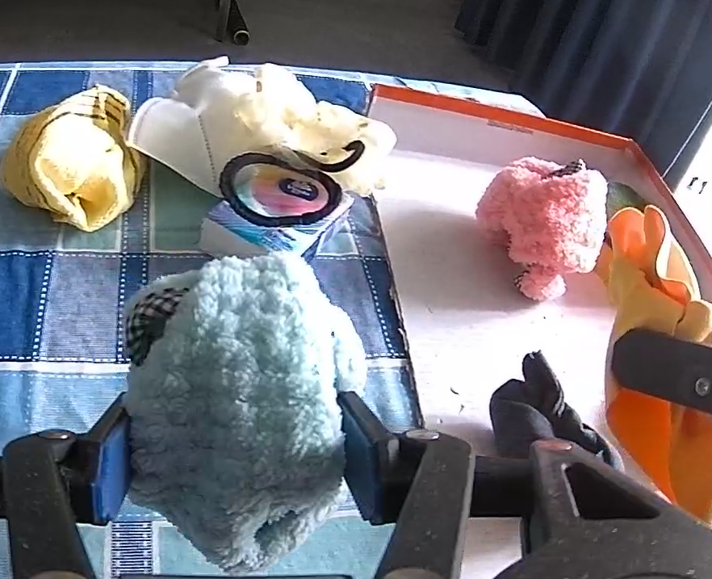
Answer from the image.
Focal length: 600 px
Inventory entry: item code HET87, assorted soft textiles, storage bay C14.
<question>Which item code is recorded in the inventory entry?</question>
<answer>HET87</answer>
<question>Tell me how far it is between the fluffy light-blue plush toy near (241, 389) and the dark sock near (544, 413). Answer in cm. Just the number.</question>
<answer>17.8</answer>
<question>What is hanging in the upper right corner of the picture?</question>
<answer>It is a dark blue curtain.</answer>
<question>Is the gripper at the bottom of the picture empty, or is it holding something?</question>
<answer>The gripper is holding a fluffy light-blue bundle between its jaws.</answer>
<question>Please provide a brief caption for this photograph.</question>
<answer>Robot gripper above a table of soft items</answer>
